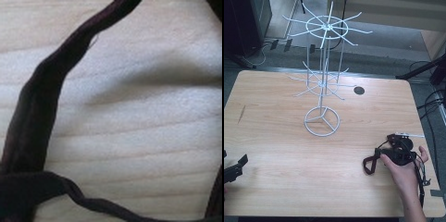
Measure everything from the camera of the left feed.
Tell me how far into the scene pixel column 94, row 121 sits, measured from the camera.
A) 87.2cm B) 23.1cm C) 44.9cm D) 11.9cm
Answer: D
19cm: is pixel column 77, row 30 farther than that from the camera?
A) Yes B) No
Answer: B
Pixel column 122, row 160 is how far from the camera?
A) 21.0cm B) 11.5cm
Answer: B
